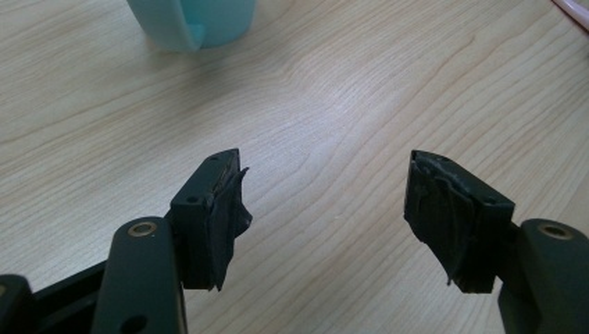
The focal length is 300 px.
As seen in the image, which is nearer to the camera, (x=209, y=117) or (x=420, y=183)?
(x=420, y=183)

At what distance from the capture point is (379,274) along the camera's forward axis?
0.495 ft

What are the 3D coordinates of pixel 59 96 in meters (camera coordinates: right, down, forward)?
(-0.120, -0.036, 0.152)

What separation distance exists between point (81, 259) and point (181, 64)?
0.360 feet

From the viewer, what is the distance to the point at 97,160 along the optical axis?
0.477 ft

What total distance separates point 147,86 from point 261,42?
71mm

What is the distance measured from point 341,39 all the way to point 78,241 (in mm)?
182

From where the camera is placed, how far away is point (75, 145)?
0.479ft

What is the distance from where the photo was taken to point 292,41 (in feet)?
0.616

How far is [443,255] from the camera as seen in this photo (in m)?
0.085

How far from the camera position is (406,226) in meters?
0.162

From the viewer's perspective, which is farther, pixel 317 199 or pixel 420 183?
pixel 317 199

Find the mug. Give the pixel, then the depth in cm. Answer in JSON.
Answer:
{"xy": [195, 21], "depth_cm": 15.0}

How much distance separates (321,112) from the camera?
0.175m

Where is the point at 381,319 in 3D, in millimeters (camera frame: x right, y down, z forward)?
(42, 73, 144)

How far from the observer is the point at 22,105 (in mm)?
148

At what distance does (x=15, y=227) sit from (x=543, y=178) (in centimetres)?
28.3

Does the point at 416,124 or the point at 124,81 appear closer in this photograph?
the point at 124,81
